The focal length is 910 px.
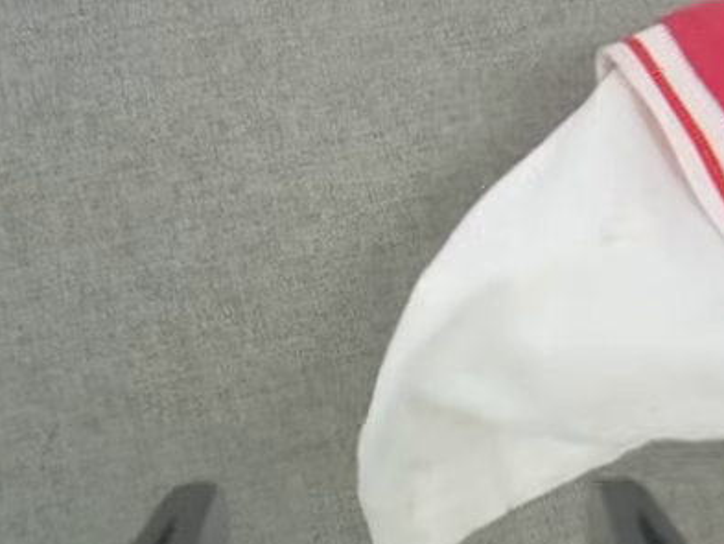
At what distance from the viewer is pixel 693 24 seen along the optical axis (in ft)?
0.623

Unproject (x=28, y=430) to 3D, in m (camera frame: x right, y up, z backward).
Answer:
(-0.075, -0.036, -0.207)

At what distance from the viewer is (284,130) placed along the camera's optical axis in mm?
229

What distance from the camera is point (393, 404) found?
16.6cm

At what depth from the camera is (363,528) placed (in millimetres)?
195

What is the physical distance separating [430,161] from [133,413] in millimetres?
92

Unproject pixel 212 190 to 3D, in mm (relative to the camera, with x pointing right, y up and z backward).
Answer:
(-35, 19, -224)

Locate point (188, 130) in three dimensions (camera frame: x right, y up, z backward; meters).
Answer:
(-0.042, 0.035, -0.230)

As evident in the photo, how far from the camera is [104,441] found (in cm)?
20.5

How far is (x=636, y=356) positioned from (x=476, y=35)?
0.109 m

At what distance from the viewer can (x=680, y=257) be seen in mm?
165

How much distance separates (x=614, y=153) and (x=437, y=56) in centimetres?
7.3

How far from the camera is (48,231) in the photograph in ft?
0.732

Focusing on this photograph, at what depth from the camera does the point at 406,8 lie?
0.786ft

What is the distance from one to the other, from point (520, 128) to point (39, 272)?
121 millimetres

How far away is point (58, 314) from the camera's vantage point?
0.216m

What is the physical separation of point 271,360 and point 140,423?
32 mm
